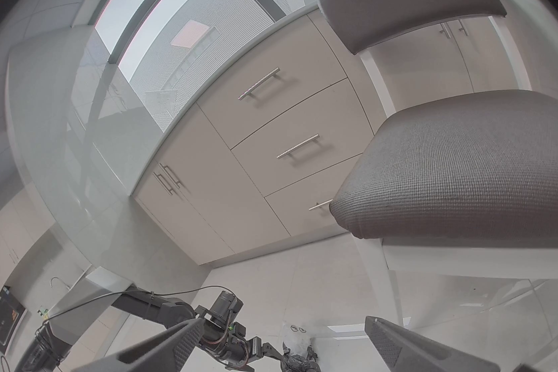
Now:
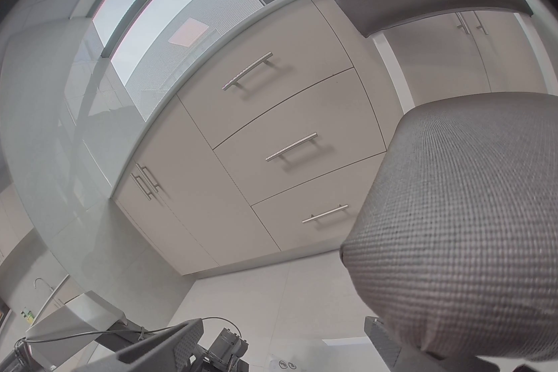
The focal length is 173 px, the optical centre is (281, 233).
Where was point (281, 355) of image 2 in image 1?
[292, 321]
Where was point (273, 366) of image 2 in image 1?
[286, 329]
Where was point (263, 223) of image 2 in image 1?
[275, 212]
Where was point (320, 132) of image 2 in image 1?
[322, 133]
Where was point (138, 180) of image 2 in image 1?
[159, 178]
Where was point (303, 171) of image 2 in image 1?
[308, 166]
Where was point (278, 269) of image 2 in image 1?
[288, 254]
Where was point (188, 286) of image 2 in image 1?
[205, 274]
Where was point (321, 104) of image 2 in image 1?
[322, 110]
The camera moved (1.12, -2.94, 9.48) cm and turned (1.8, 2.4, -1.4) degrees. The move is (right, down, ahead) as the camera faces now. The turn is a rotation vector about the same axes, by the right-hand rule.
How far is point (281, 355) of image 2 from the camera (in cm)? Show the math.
Same point in image 1: (292, 321)
Lens distortion: too large to triangulate
Depth by eye ≈ 45.8 cm
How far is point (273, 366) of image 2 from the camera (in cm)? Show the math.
Same point in image 1: (286, 329)
Lens distortion: too large to triangulate
Depth by eye ≈ 36.6 cm
